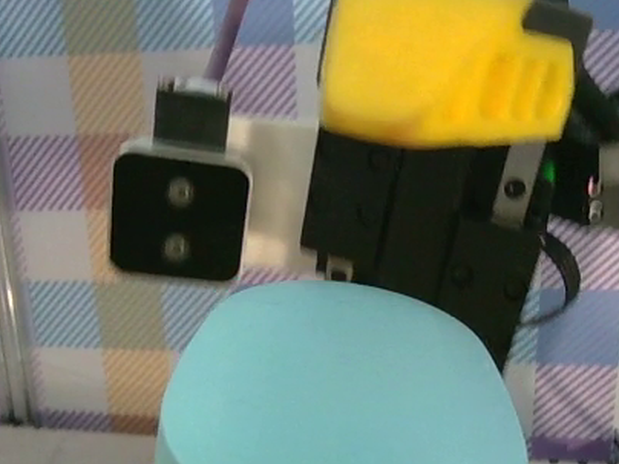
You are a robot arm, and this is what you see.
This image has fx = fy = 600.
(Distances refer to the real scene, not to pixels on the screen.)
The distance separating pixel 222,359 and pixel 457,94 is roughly 5.5 cm.
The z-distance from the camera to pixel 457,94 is 9.5 cm.
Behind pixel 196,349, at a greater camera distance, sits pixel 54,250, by 67.5 cm.
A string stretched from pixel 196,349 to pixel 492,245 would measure 10.9 cm.
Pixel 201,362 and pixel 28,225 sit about 75.5 cm from each other.
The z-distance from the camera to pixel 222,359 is 7.2 cm.
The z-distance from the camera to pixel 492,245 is 16.2 cm.
